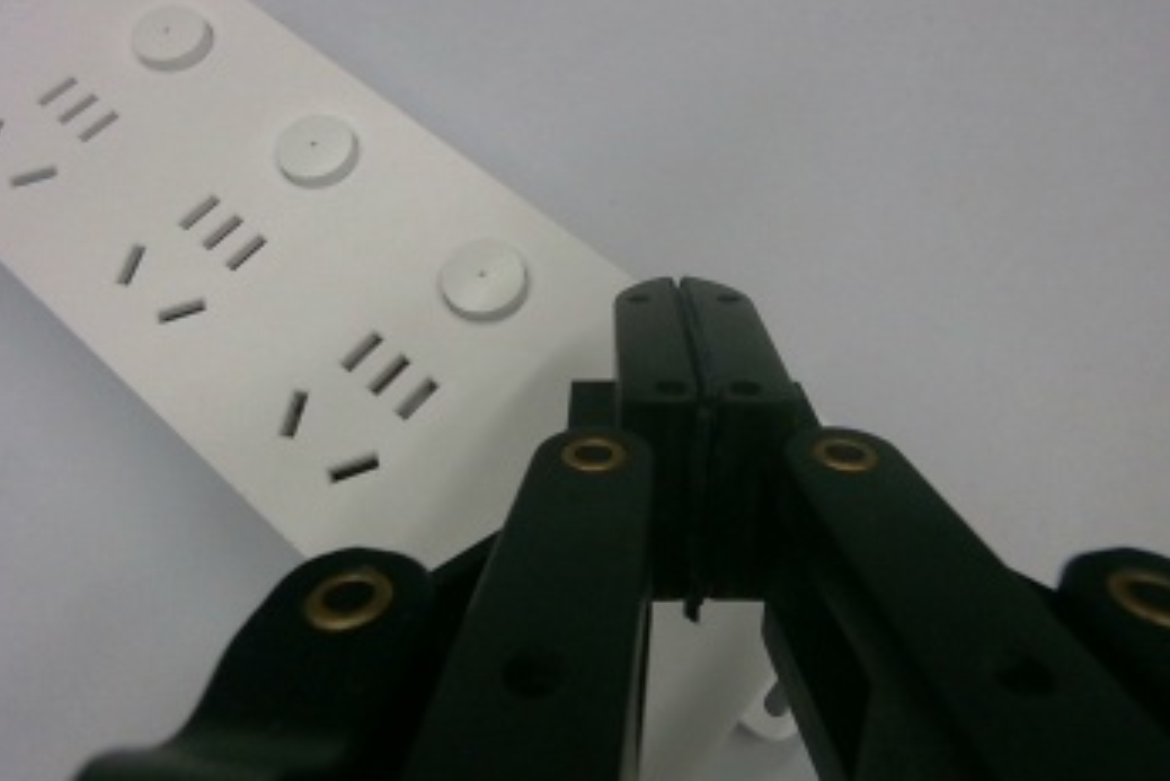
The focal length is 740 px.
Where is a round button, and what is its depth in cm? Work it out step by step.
Location: (170, 28)
Edges: (133, 38), (211, 38)
Apparent span = 211 - 133 = 78 px
Actual span ≈ 1.5 cm
Depth = focal length · actual span / apparent span = 740 · 1.5 / 78 = 14.2 cm
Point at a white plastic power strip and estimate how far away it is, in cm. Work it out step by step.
Location: (319, 289)
Edges: (123, 376), (346, 74)
Apparent span = √((346 - 123)² + (376 - 74)²) = 375 px
Actual span ≈ 6.9 cm
Depth = focal length · actual span / apparent span = 740 · 6.9 / 375 = 13.6 cm
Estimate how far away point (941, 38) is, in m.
0.189
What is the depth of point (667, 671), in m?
0.094
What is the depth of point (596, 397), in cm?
9.4
